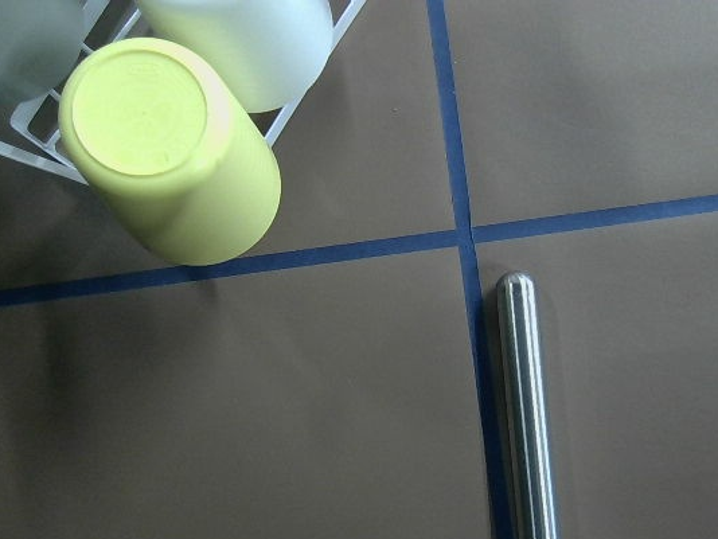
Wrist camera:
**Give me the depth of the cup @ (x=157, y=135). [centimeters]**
~21.0 centimeters

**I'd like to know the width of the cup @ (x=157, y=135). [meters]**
~0.057 meters

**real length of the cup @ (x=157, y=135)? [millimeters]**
~96 millimeters

